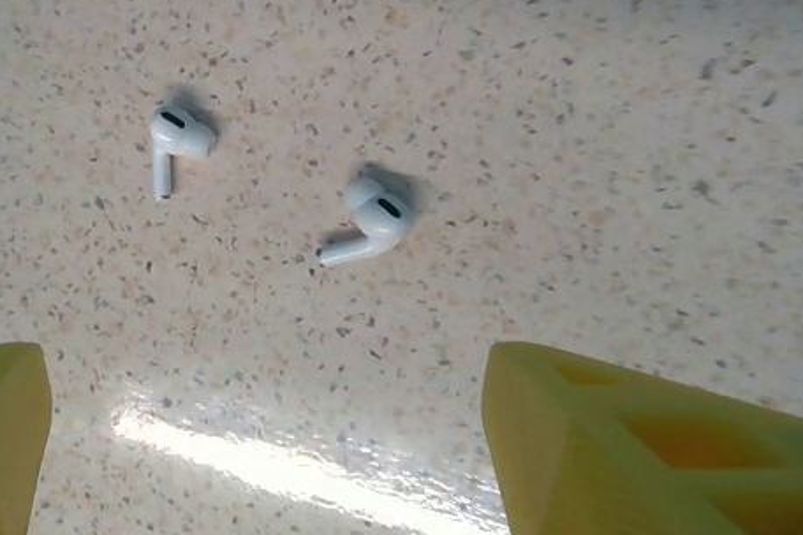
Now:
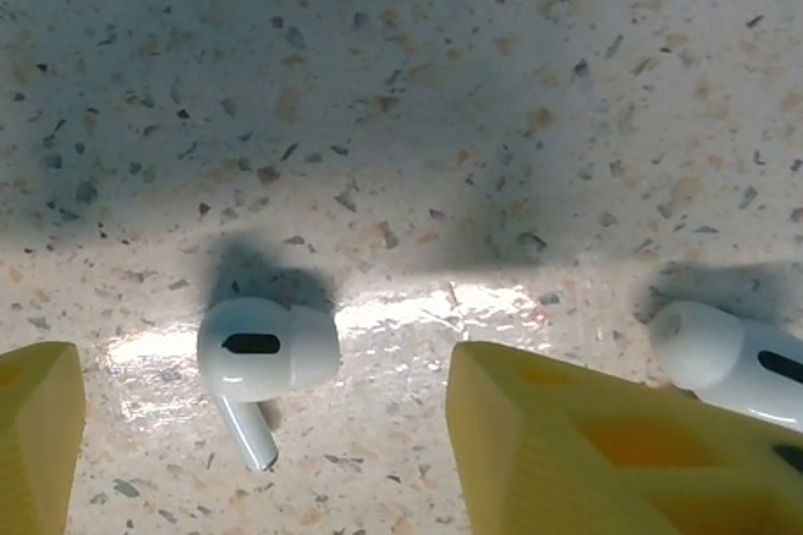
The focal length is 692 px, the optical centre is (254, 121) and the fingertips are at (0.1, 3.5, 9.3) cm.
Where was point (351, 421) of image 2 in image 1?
[208, 199]
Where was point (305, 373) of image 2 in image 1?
[189, 146]
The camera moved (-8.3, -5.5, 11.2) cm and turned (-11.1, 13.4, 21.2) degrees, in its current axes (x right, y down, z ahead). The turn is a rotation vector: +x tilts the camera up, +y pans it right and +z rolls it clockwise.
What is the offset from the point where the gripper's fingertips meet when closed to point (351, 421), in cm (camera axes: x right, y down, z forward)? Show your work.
Match in image 1: (208, 199)
Lens distortion: small
Without the rotation = (208, 199) rotated by (11.1, -13.4, -21.2) degrees = (52, 110)
Parallax in y = 110 - 421 = -311 px
Pixels from centre = 110 - 121 = -11 px
Depth = (focal length × move down - pixels from centre × move ahead) / parallax = (692 × (-5.5) - (-11) × 11.2) / (-311) = (-3806 - (-123.2)) / (-311) = -3682.8 / (-311) = 11.8 cm
Right of the camera = (x - centre x) × depth / focal length = (351 - 254) × 11.8 / 692 = 1.7 cm
Down from the camera = (y - centre y) × depth / focal length = (421 - 121) × 11.8 / 692 = 5.1 cm
From the fingertips = (right, down, depth) - fingertips = (1.7, 5.1, 11.8) - (0.1, 3.5, 9.3) = (1.6, 1.6, 2.5) cm
Between the fingers? no
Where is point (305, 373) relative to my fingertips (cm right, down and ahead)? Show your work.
Match in image 1: (189, 146)
Lens distortion: small
Without the rotation = (189, 146) rotated by (11.1, -13.4, -21.2) degrees = (10, 66)
Parallax in y = 66 - 373 = -307 px
Pixels from centre = 66 - 121 = -55 px
Depth = (focal length × move down - pixels from centre × move ahead) / parallax = (692 × (-5.5) - (-55) × 11.2) / (-307) = (-3806 - (-616)) / (-307) = -3190 / (-307) = 10.4 cm
Right of the camera = (x - centre x) × depth / focal length = (305 - 254) × 10.4 / 692 = 0.8 cm
Down from the camera = (y - centre y) × depth / focal length = (373 - 121) × 10.4 / 692 = 3.8 cm
From the fingertips = (right, down, depth) - fingertips = (0.8, 3.8, 10.4) - (0.1, 3.5, 9.3) = (0.7, 0.3, 1.1) cm
Between the fingers? maybe
